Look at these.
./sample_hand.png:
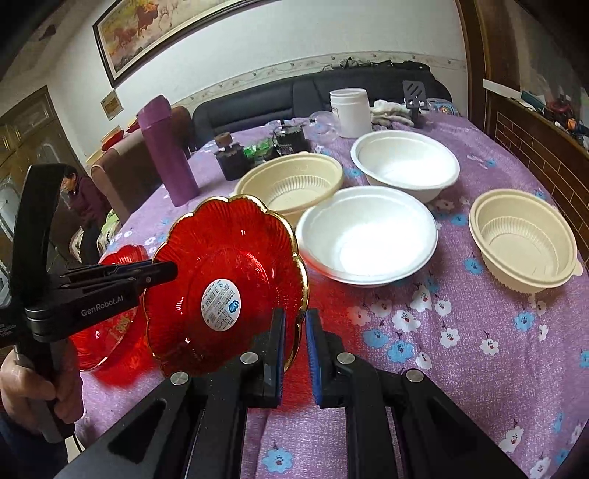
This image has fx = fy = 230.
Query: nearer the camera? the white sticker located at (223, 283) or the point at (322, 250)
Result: The white sticker located at (223, 283).
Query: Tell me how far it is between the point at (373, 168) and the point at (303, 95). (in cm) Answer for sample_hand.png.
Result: Approximately 122.8 centimeters.
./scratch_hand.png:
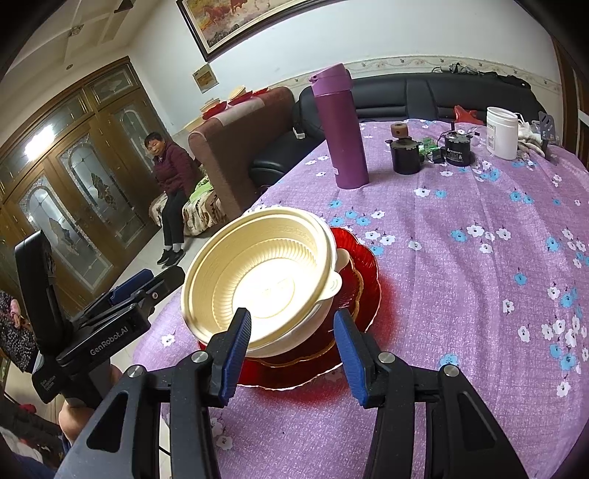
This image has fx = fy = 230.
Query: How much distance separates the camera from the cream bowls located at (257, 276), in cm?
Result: Approximately 22.3 centimeters.
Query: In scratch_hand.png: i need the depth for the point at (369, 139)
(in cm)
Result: Approximately 51.9 centimeters.
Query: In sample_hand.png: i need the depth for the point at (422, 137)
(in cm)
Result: Approximately 27.6 centimeters.
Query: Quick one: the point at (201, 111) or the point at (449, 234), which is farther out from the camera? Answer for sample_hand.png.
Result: The point at (201, 111).
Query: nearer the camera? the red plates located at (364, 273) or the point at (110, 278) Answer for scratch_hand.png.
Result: The red plates located at (364, 273).
